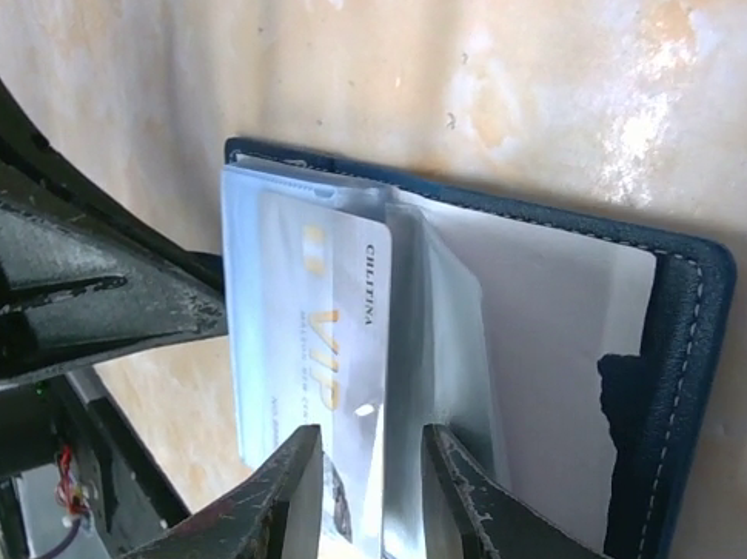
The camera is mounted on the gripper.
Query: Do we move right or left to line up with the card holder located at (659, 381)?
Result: right
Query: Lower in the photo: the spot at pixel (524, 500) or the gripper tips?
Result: the spot at pixel (524, 500)
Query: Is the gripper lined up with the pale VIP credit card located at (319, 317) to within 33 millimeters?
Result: yes
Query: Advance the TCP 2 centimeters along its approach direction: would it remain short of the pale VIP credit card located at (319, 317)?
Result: yes
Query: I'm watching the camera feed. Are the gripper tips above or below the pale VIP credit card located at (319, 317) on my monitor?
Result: below
